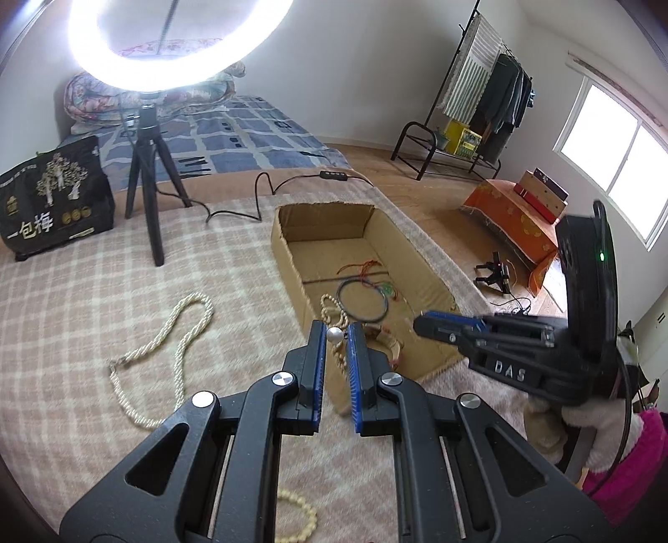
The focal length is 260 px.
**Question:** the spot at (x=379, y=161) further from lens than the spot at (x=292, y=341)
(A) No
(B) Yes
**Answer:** B

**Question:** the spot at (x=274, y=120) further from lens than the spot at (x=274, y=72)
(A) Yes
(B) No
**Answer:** B

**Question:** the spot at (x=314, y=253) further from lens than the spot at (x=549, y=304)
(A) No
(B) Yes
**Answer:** A

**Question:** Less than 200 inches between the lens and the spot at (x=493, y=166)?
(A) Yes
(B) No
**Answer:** A

